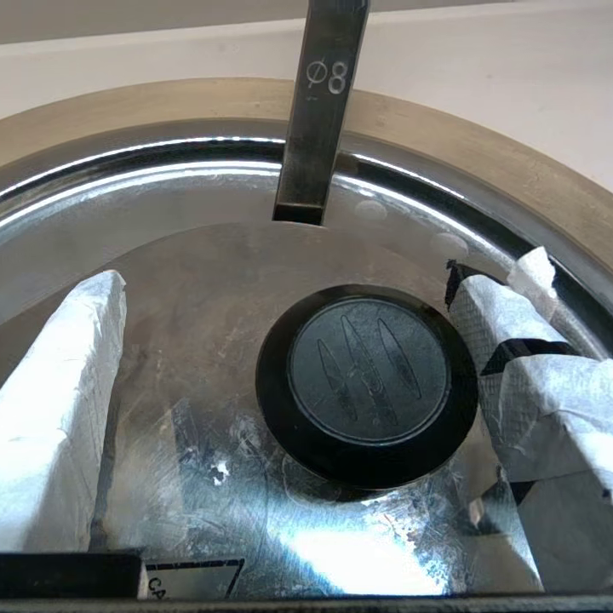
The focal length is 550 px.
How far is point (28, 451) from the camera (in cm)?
7.7
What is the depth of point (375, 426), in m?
0.116
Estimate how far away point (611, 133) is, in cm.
19.9
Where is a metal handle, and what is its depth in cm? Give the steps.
Position in the image: (301, 180)
Edges: (292, 105), (344, 114)
Apparent span = sqrt((344 - 292)^2 + (114 - 105)^2) = 53 px
True span: about 1.4 cm
Distance = focal length * true span / apparent span = 550 * 1.4 / 53 = 14.5 cm
